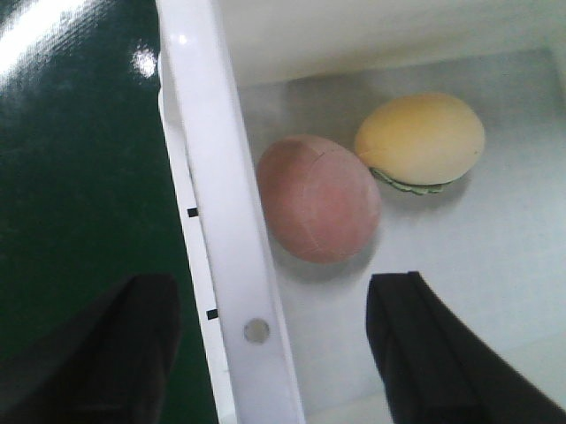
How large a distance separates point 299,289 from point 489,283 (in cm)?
16.3

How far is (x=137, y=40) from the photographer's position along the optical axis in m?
0.337

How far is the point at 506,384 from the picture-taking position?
7.0cm

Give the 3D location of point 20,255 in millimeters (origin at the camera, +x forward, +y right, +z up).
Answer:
(304, -174, -44)

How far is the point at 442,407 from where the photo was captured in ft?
0.221

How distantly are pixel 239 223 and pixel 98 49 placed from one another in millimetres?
280

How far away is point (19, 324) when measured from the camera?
0.294m

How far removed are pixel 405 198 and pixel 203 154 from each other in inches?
10.85

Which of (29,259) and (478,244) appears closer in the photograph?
(29,259)

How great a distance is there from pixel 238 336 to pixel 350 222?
0.162 meters

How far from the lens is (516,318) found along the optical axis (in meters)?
0.369

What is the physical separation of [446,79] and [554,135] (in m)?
0.110

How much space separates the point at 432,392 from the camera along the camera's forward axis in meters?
0.070

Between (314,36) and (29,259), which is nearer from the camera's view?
(314,36)

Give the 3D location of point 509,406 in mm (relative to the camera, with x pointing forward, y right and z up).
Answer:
(65, 35, -32)

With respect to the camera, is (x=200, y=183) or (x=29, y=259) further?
(x=29, y=259)

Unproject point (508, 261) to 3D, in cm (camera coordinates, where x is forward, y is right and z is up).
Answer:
(36.6, 19.6, -5.8)

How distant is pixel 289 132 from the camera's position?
33.7 centimetres

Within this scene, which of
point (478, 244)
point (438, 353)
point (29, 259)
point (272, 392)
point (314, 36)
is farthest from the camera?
point (478, 244)

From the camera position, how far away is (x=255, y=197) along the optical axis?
0.111 metres

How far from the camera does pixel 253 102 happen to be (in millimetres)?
325

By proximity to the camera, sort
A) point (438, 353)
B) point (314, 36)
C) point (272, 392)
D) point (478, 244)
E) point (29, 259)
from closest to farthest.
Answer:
1. point (438, 353)
2. point (272, 392)
3. point (314, 36)
4. point (29, 259)
5. point (478, 244)
